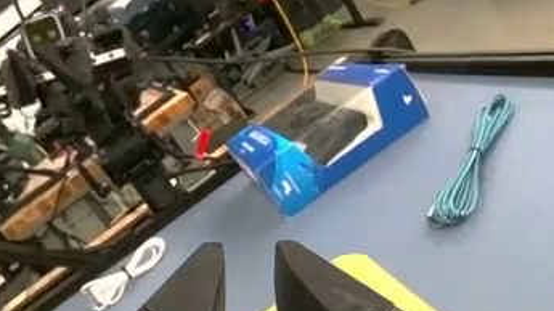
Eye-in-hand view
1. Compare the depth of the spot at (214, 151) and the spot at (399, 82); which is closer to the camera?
The spot at (399, 82).
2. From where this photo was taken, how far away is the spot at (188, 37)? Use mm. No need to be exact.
Roughly 3846 millimeters.
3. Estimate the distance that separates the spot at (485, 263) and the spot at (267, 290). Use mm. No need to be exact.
Roughly 182 millimeters.
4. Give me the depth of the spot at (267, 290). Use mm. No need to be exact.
Roughly 451 millimeters.
